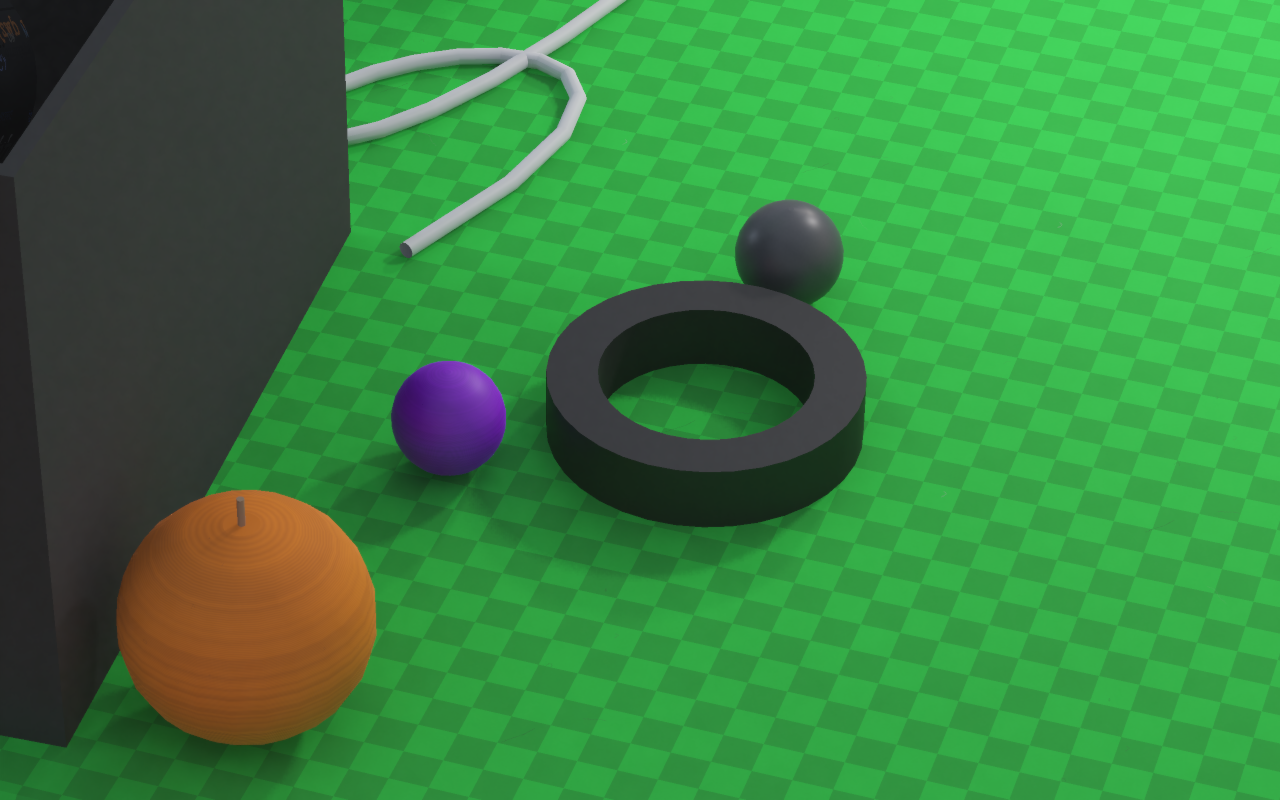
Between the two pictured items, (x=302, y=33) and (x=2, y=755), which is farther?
(x=302, y=33)

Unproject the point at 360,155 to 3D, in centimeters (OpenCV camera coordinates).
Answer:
(-10.8, -9.4, 161.2)

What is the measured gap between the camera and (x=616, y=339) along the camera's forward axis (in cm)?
148.0

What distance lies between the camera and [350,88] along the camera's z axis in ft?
5.398

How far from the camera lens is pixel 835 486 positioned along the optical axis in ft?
4.761

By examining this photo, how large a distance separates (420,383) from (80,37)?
0.698ft

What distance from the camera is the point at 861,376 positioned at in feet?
4.799

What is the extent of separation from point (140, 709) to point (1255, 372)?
0.428 m

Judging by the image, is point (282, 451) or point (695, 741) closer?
point (695, 741)

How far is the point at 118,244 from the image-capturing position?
4.290 ft

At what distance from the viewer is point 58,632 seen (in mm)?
1312

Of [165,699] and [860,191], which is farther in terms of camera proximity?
[860,191]

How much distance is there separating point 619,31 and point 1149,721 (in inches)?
17.74

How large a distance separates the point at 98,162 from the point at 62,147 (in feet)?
0.114

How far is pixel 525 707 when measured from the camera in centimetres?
135.7

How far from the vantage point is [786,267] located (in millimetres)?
1510

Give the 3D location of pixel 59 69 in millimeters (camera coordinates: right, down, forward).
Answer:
(-216, -123, 1553)
